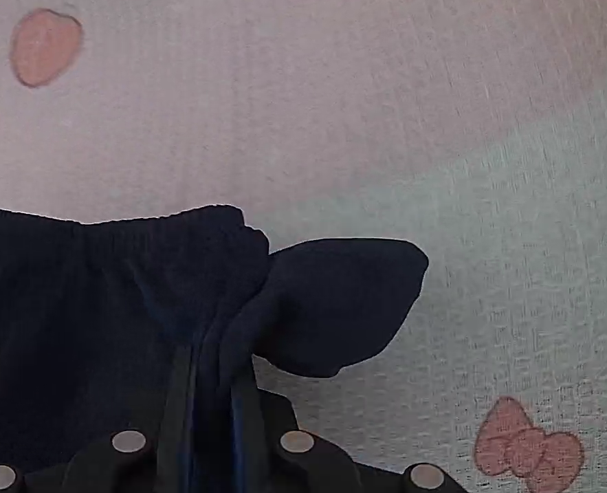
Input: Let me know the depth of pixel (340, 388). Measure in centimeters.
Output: ~18.0 centimeters
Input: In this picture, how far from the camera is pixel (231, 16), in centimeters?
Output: ~21.9 centimeters
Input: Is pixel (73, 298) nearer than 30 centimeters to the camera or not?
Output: Yes
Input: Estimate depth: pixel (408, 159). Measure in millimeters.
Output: ~206 millimeters
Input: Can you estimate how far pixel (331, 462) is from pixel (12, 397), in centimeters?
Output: ~13.7 centimeters
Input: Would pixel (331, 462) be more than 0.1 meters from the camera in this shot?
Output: No
